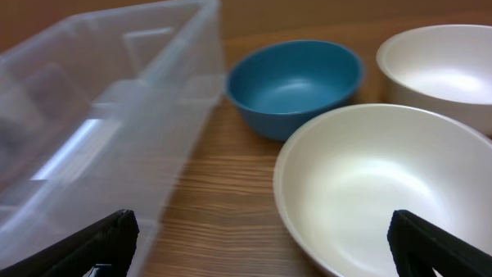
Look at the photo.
### Which side should I shove the white bowl at [379, 158] from, left or right, so it slides out of the frame across the closer side edge?
left

### Of the right or left border of the picture, which does the white bowl at [379, 158] sit away from?
left

